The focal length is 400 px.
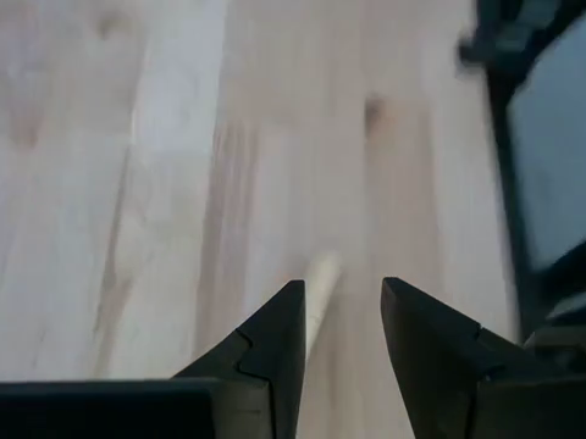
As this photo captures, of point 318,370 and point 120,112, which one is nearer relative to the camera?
point 318,370

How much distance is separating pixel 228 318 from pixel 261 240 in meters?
0.046

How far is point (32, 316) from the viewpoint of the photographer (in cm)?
19.4

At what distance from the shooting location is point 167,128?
239 millimetres

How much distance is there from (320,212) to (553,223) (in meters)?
0.157

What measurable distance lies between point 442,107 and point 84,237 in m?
0.242

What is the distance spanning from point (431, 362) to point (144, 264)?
0.172 metres

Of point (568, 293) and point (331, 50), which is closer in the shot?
point (568, 293)

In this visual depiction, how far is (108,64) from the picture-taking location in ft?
0.808

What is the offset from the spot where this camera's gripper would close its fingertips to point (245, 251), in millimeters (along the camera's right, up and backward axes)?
(-39, 2, -111)

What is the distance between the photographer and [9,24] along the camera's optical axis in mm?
244

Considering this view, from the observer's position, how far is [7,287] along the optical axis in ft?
0.645

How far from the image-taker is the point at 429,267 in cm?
23.4

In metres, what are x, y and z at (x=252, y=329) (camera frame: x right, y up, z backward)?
(-0.008, -0.021, -0.074)

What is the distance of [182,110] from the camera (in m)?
0.244

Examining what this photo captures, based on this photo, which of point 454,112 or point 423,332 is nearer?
point 423,332

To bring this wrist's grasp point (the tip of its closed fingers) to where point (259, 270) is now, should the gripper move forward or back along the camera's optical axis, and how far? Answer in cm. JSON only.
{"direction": "forward", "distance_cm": 10.9}

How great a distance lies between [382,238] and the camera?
23.6 cm

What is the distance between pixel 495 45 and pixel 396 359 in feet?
0.980

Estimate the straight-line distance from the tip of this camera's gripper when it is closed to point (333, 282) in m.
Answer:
0.107

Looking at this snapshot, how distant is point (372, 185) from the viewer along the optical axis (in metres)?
0.248

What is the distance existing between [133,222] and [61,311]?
0.056 m

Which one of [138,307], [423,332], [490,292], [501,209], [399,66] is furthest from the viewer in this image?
[399,66]

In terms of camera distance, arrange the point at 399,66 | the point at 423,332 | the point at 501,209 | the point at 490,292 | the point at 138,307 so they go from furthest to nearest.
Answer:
the point at 399,66 → the point at 501,209 → the point at 490,292 → the point at 138,307 → the point at 423,332

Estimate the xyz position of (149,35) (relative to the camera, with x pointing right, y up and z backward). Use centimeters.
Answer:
(-9.3, 11.9, -25.8)

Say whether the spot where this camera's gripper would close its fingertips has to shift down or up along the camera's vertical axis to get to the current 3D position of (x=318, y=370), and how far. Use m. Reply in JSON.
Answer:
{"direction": "down", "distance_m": 0.059}

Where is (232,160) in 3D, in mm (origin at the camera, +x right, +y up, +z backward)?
(-36, 35, -239)
